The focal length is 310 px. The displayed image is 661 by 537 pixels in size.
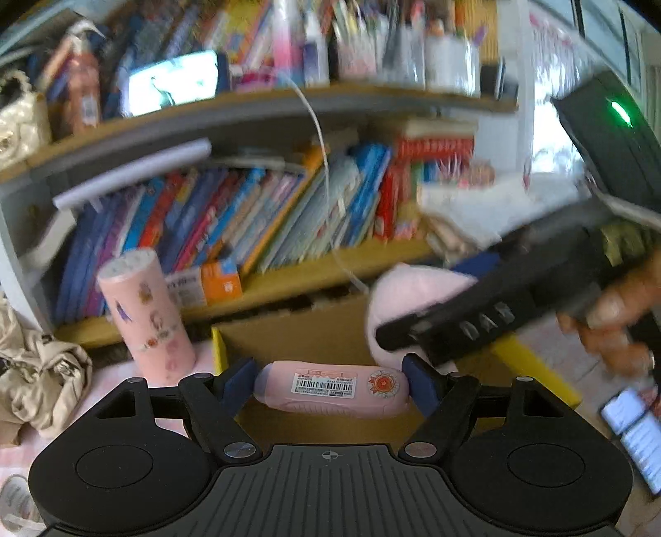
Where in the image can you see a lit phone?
(636, 433)

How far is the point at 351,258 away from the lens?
544 millimetres

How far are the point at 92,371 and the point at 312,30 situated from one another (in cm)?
60.5

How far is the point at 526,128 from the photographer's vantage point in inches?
19.37

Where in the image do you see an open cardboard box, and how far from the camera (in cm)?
(330, 330), 32.0 cm

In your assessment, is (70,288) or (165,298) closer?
(165,298)

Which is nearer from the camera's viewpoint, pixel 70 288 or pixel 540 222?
pixel 540 222

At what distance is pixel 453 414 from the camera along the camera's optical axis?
0.073 m

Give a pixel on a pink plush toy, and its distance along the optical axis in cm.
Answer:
[413, 289], 17.9 cm

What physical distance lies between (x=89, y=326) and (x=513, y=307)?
565mm

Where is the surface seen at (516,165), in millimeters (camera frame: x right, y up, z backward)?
(393, 258, -540)

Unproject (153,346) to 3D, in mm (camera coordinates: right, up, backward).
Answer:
(-217, -74, -325)

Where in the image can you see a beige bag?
[45,379]

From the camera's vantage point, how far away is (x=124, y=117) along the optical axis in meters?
0.276

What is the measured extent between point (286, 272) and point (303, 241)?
60 millimetres

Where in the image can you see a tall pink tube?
[147, 313]

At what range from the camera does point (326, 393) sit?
0.430 ft

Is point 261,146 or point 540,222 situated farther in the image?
point 261,146

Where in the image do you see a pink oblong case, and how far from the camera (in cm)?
(330,390), 13.2 cm

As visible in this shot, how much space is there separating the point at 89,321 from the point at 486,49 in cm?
87.4

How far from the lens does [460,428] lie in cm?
6.8

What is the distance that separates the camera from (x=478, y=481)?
0.047 m

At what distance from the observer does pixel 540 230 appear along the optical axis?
146 mm
